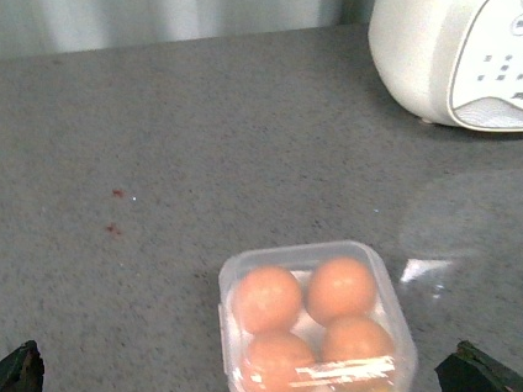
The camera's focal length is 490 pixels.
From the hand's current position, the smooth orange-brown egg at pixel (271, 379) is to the right.
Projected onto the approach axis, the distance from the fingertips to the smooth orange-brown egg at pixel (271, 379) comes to 4 in.
